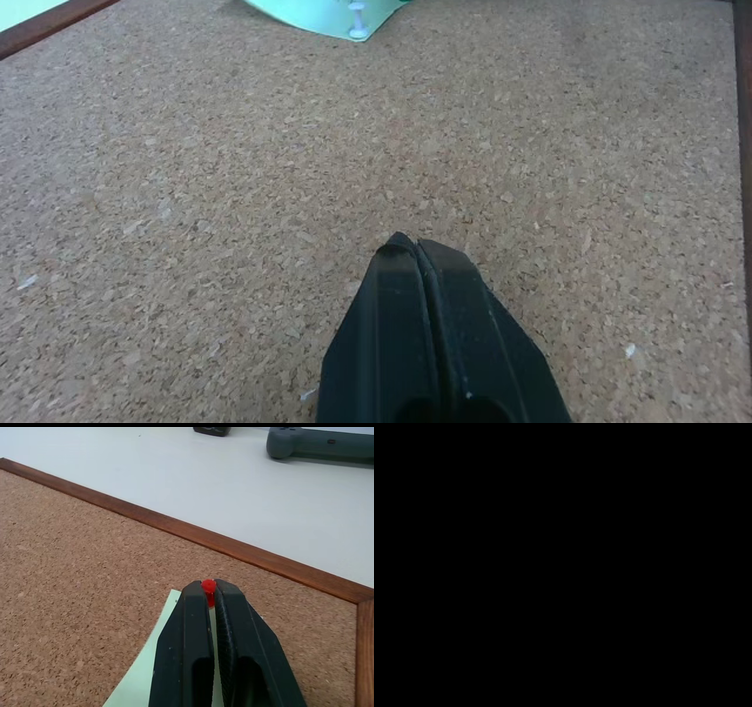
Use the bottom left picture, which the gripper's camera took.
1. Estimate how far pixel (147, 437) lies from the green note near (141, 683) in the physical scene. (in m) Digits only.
0.389
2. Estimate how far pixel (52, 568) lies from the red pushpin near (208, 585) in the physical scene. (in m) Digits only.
0.110
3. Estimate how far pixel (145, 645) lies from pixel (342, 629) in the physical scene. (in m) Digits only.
0.109
